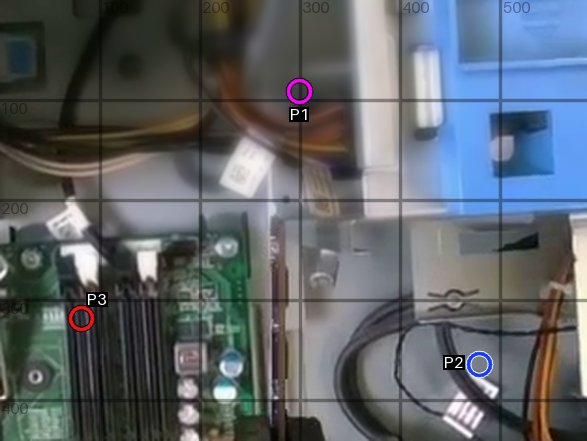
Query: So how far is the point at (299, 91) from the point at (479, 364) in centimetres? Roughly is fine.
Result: approx. 13cm
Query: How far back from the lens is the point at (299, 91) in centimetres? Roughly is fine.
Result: approx. 25cm
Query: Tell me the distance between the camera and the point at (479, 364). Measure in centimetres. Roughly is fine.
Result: approx. 30cm
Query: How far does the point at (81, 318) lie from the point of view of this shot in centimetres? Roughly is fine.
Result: approx. 26cm
